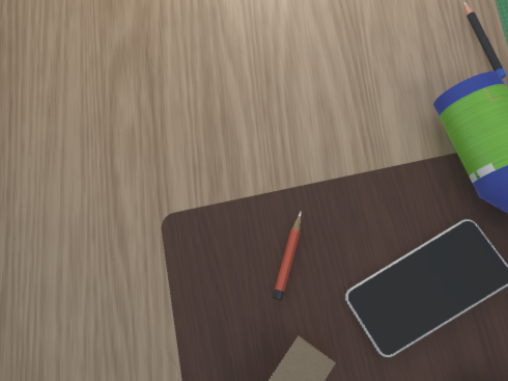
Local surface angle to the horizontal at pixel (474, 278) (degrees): 0°
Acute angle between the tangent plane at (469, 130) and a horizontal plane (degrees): 49°
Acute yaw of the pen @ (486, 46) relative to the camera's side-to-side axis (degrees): 73°
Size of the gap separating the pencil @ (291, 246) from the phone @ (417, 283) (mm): 61 millimeters
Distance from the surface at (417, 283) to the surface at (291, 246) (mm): 130 millimeters
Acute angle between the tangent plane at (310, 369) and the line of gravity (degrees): 48°
